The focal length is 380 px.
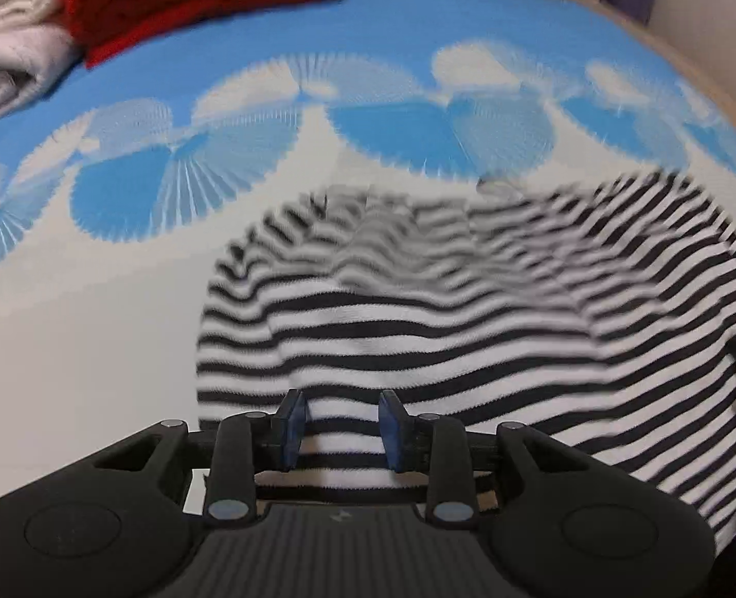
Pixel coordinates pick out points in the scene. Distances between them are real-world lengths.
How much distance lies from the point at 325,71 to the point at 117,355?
0.403 m

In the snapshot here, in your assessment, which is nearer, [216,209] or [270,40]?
[216,209]

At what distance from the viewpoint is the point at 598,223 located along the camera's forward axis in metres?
0.251

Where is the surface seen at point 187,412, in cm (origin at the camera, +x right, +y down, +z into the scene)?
(-11.1, 7.0, 21.0)

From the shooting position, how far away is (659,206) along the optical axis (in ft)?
0.806

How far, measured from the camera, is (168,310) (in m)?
0.246

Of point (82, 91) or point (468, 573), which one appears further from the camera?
point (82, 91)

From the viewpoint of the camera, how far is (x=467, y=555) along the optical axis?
0.048m

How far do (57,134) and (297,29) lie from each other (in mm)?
418

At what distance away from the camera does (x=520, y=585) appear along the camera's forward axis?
41mm

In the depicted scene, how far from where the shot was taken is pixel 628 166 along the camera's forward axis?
1.153 feet

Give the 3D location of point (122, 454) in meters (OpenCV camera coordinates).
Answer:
(-0.059, 0.038, 0.073)

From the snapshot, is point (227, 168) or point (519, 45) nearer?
point (227, 168)

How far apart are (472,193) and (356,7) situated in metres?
0.551

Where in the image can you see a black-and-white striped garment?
(457, 332)

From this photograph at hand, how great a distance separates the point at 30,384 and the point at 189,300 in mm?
161

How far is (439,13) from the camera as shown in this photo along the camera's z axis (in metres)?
0.572

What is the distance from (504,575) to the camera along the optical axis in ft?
0.141
